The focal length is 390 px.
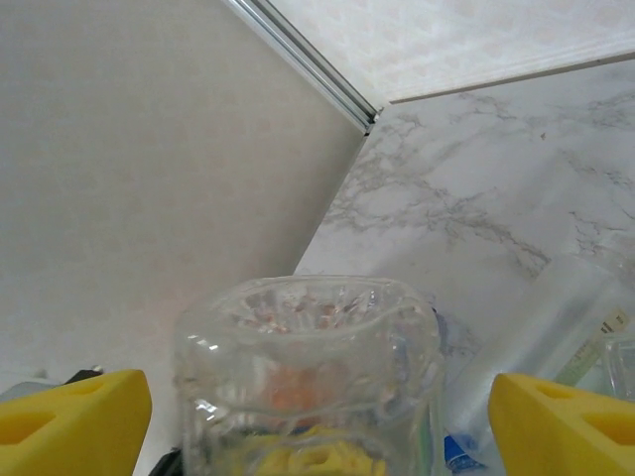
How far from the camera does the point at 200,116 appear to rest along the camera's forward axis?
630mm

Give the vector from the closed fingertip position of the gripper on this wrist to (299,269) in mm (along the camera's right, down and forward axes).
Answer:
(-32, 12, 579)

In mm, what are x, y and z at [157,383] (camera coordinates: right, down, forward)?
(-269, 239, 652)

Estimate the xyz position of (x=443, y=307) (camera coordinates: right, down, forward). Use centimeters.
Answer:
(13.7, 7.3, 42.6)

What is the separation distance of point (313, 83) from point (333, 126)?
9.1 cm

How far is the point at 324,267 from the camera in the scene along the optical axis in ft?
2.04

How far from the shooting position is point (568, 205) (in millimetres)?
377

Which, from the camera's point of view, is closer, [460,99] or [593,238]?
[593,238]

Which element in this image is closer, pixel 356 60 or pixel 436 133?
pixel 436 133

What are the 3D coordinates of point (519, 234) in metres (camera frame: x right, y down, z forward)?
(0.209, -0.007, 0.401)

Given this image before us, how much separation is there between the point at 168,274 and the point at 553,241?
54.2cm

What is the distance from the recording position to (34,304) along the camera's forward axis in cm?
54.0

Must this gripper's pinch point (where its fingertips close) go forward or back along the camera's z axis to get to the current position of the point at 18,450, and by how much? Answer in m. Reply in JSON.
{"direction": "back", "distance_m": 0.035}

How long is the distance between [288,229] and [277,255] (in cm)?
5.3

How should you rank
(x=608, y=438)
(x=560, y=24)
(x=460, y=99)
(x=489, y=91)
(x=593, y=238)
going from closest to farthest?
1. (x=608, y=438)
2. (x=593, y=238)
3. (x=560, y=24)
4. (x=489, y=91)
5. (x=460, y=99)

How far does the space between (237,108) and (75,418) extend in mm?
655

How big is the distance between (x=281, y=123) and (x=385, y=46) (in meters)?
0.22

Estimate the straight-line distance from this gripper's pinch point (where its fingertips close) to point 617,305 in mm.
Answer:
309

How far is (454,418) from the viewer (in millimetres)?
320

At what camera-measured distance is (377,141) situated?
2.252 feet

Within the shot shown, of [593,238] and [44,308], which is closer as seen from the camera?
[593,238]

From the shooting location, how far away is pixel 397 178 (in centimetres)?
59.5

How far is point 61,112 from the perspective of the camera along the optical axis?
526 millimetres

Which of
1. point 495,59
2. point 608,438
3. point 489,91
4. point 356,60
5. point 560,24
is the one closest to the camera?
point 608,438

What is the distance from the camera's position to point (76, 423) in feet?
0.22

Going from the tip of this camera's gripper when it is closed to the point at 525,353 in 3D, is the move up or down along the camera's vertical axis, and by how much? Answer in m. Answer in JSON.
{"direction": "down", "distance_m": 0.051}

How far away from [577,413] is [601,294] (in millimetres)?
299
